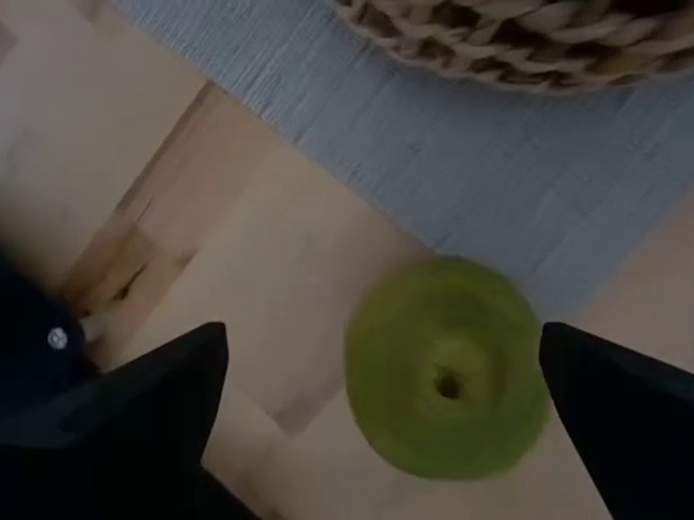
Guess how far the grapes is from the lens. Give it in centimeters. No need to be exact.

No grapes visible.

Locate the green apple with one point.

x=446, y=367

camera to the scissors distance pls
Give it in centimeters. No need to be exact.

Not visible.

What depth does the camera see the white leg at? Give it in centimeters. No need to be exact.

Not in this picture.

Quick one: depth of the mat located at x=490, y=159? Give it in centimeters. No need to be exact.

20

